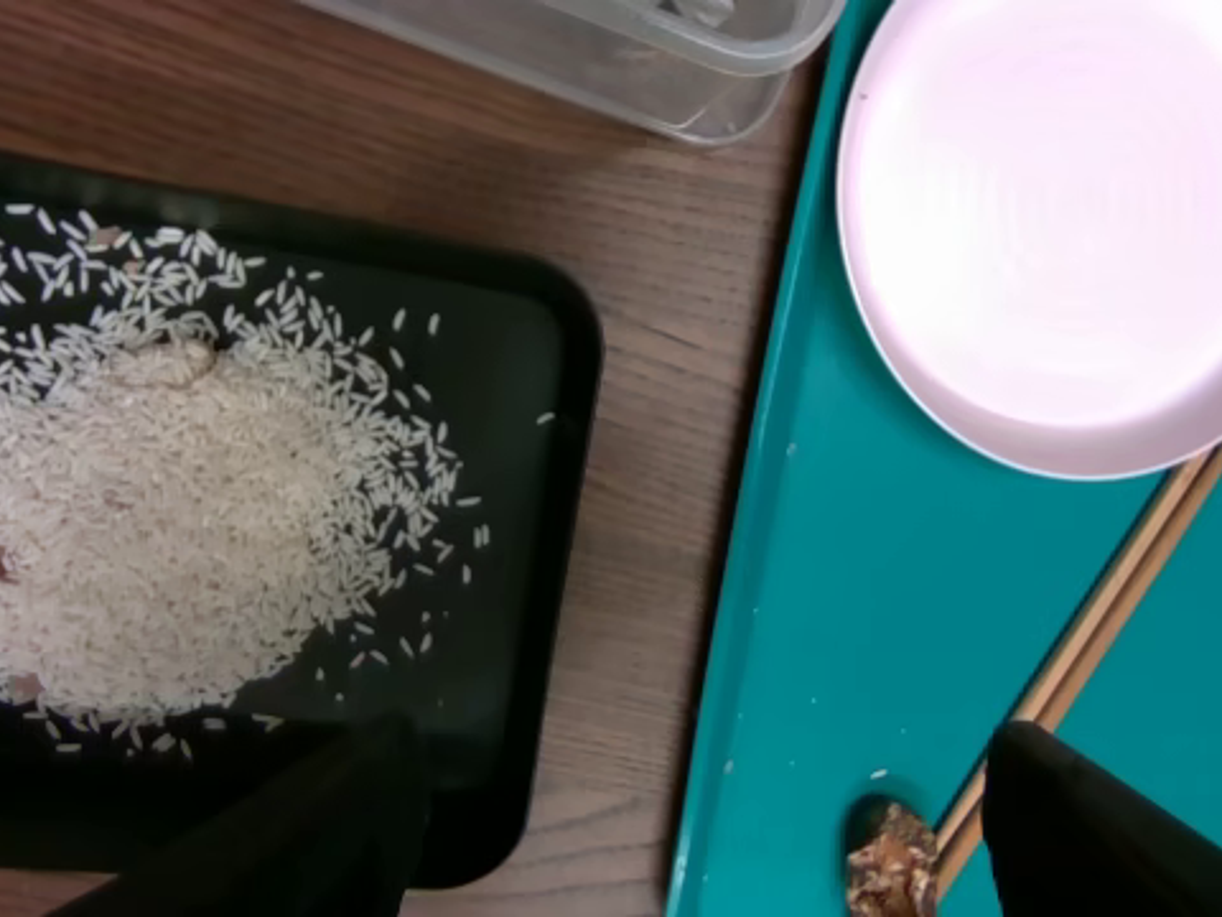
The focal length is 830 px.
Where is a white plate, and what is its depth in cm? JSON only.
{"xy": [1101, 154], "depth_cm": 28.0}
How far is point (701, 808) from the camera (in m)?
0.29
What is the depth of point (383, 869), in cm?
8.4
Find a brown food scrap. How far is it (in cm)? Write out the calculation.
Position in the image: (892, 864)
Endpoints: (849, 859), (933, 859)
Size in pixels = 933 - 849 = 84 px
Real size ~ 3.0 cm
Depth = focal length * real size / size in pixels = 830 * 3.0 / 84 = 29.6 cm
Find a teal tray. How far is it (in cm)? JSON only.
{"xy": [920, 559], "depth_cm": 29.4}
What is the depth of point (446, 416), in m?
0.26
